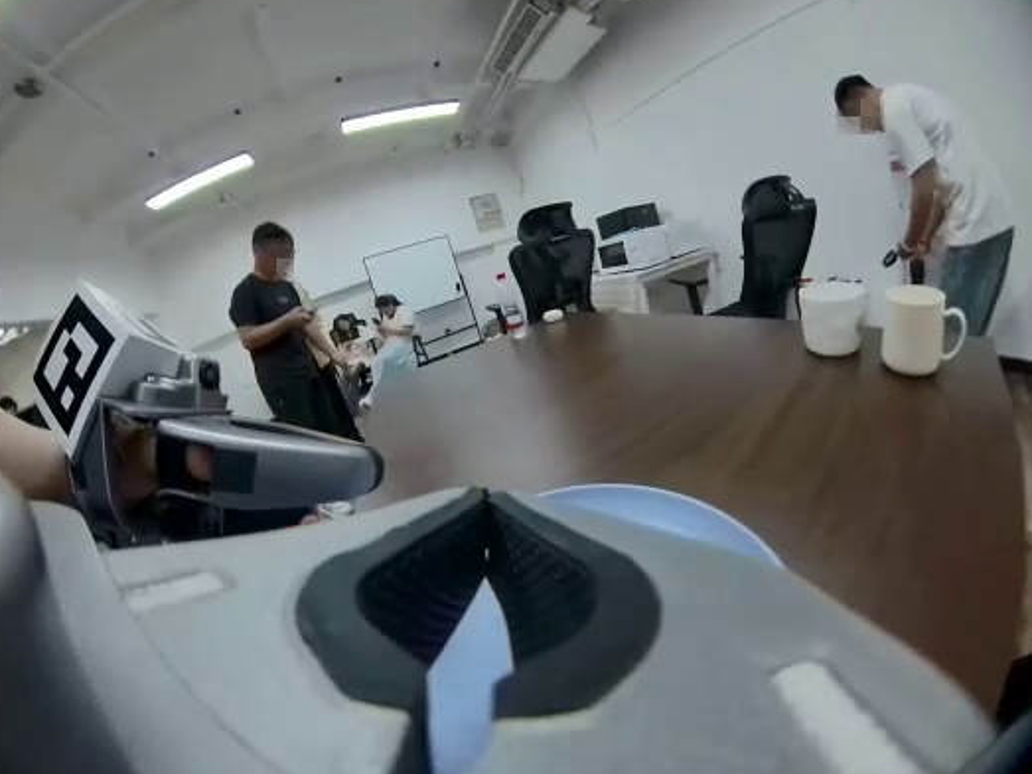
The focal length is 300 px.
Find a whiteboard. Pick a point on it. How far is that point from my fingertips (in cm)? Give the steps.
Where the fingertips would meet: pixel (459, 485), depth ≈ 10.7 cm
Whiteboard: pixel (421, 273), depth ≈ 417.0 cm
Ahead = object depth - fingertip depth = 417.0 - 10.7 = 406.3 cm
Right of the fingertips ≈ -80.5 cm
Down from the fingertips ≈ -106.6 cm
Distance = sqrt(ahead^2 + right^2 + down^2) = sqrt(406.3^2 + (-80.5)^2 + (-106.6)^2) = 427.7 cm
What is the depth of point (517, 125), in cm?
414.4
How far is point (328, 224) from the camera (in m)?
3.953
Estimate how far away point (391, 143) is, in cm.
386.6
